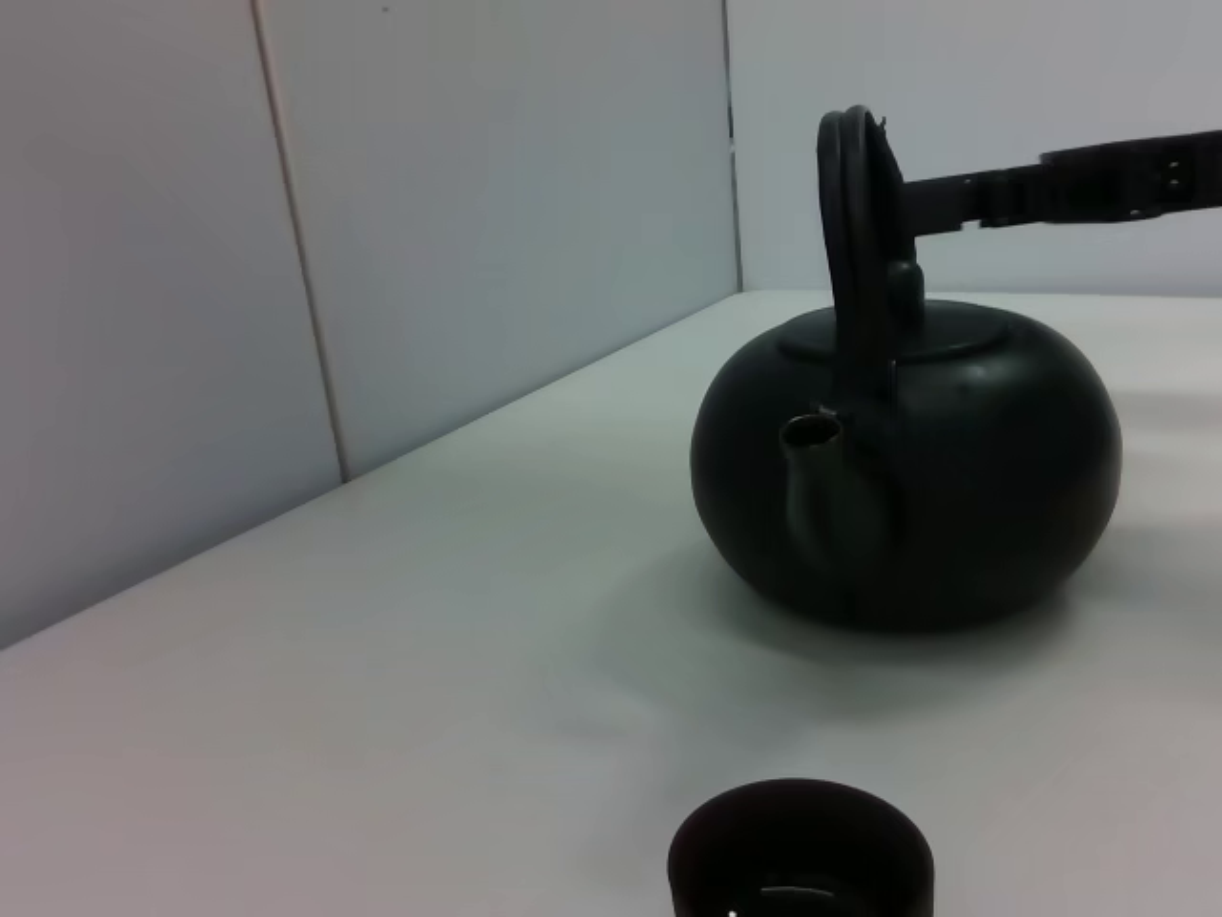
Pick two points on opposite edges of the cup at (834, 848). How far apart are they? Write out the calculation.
Actual size ≈ 4.7 cm
Opposite edges: (671, 848), (928, 848)
Size in pixels = 928 − 671 = 257 px
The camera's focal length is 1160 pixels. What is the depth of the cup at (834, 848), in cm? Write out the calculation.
Distance from the camera = focal length × actual size ÷ size in pixels = 1160 × 4.7 ÷ 257 = 21.2 cm
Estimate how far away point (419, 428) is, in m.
0.60
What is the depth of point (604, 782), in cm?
30.6
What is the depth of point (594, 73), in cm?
66.9
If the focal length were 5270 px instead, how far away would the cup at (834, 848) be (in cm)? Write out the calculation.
Distance from the camera = focal length × actual size ÷ size in pixels = 5270 × 4.7 ÷ 257 = 96.4 cm
